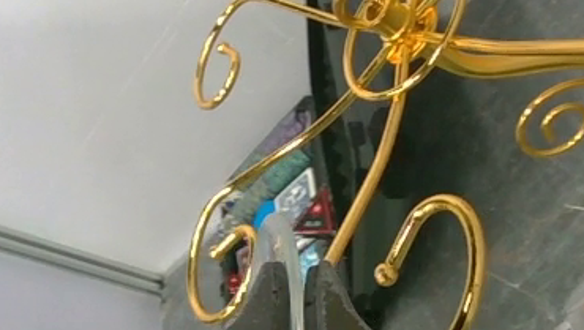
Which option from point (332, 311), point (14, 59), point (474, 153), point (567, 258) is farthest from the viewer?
point (14, 59)

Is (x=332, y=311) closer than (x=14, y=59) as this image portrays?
Yes

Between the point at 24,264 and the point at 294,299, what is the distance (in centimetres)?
106.2

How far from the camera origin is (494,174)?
0.61 m

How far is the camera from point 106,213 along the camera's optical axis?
105.5 centimetres

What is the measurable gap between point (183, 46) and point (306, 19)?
15.1 cm

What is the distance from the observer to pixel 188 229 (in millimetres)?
1094

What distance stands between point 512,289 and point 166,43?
0.48m

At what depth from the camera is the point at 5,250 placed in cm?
106.9

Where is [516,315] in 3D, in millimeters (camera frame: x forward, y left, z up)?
(538, -181, -121)

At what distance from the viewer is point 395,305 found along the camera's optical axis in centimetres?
65.7

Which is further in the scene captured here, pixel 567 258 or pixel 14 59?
pixel 14 59

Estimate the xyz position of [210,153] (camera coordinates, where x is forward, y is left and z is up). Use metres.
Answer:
(0.957, 0.112, 0.014)

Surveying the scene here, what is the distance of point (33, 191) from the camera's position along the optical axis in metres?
1.01

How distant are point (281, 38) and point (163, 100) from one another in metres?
0.18

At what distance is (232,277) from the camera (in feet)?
2.76

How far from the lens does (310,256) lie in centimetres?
68.7

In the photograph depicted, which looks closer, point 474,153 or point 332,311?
point 332,311

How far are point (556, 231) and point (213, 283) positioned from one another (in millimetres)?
571

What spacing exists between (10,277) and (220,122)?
1.438 ft

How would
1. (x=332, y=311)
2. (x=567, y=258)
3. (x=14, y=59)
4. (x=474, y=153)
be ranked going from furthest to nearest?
(x=14, y=59)
(x=474, y=153)
(x=567, y=258)
(x=332, y=311)

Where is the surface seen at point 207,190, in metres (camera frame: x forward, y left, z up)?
(1.025, 0.125, -0.039)

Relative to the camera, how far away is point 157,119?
0.91m
